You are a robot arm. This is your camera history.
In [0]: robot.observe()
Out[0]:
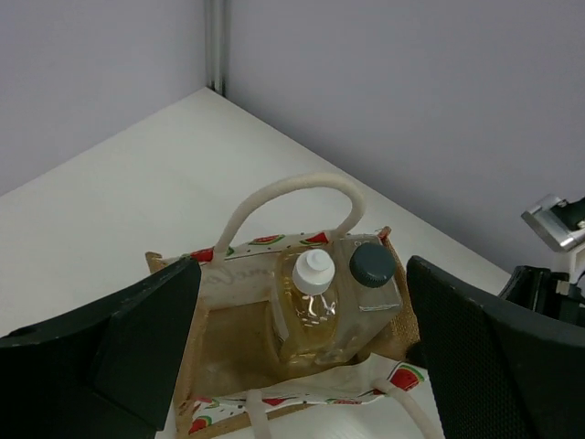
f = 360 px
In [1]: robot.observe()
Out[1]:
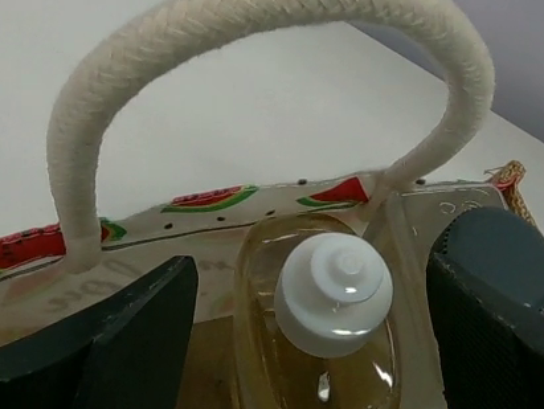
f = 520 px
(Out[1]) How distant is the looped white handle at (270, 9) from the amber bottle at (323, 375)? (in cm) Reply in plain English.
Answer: Roughly 11.5 centimeters.
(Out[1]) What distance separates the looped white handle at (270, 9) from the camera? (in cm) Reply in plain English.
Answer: Looks like 8.0 centimeters.
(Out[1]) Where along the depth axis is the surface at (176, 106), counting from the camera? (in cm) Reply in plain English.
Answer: Somewhere near 38.4 centimeters.
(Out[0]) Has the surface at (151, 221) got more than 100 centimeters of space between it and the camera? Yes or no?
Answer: no
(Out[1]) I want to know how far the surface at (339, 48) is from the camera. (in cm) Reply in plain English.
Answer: It's roughly 43.4 centimeters from the lens.
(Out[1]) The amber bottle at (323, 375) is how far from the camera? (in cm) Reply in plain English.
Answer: It's roughly 15.8 centimeters from the lens.
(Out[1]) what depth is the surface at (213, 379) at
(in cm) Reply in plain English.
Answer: About 28.3 centimeters from the camera.
